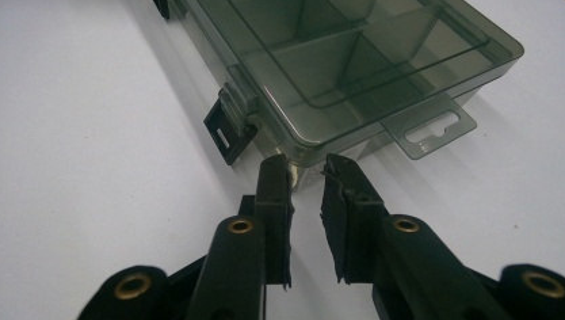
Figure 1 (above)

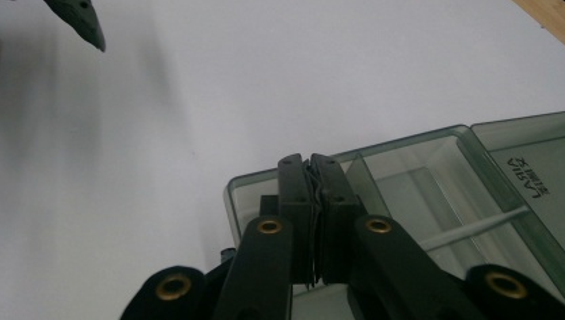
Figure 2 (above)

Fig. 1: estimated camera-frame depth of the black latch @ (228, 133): 13.6 cm.
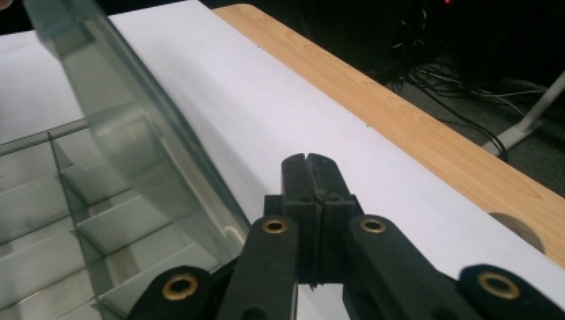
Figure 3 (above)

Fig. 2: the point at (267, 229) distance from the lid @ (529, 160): 18.6 cm.
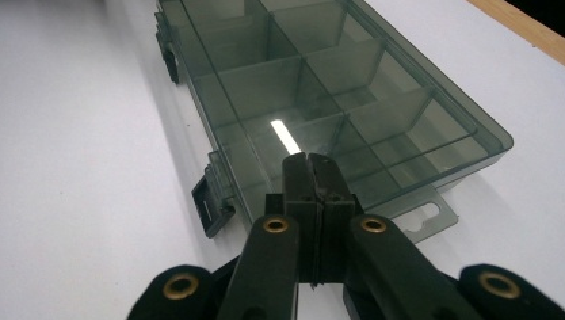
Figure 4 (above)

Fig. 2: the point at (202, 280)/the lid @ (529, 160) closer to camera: The point at (202, 280).
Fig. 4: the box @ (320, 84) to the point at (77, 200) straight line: 14.4 cm.
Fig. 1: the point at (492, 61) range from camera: 14.1 cm.
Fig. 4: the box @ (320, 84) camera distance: 16.2 cm.
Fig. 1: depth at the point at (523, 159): 17.2 cm.
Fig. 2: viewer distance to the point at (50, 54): 21.4 cm.
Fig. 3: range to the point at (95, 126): 22.6 cm.
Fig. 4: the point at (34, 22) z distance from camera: 23.5 cm.
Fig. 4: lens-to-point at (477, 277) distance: 5.8 cm.
